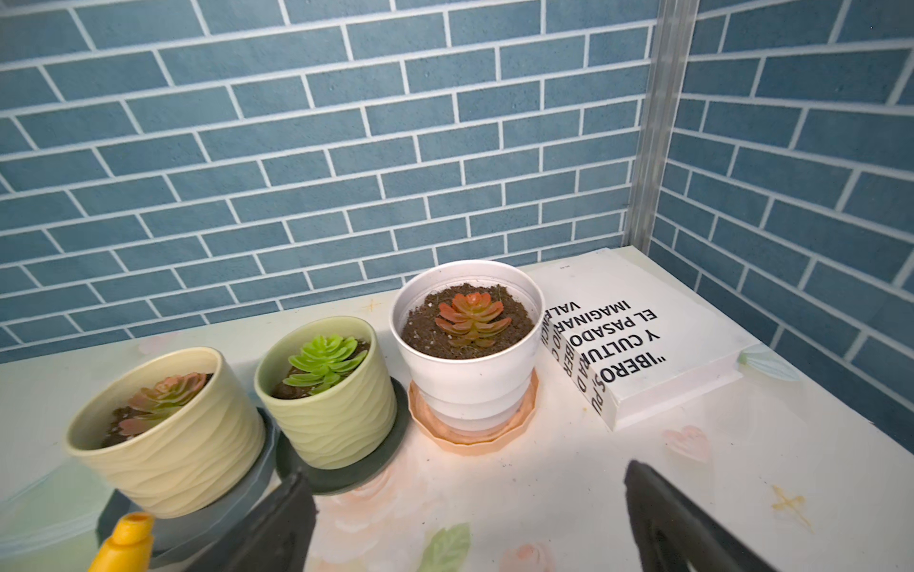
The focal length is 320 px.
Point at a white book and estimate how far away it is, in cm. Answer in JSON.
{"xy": [657, 341], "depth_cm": 33.3}
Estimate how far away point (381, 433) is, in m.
0.31
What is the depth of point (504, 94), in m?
0.46
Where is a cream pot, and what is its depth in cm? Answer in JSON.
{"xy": [173, 455], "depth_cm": 24.9}
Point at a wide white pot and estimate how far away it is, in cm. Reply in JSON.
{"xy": [469, 381], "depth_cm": 23.8}
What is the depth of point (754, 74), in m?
0.38
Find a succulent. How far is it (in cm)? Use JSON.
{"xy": [469, 316], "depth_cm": 28.6}
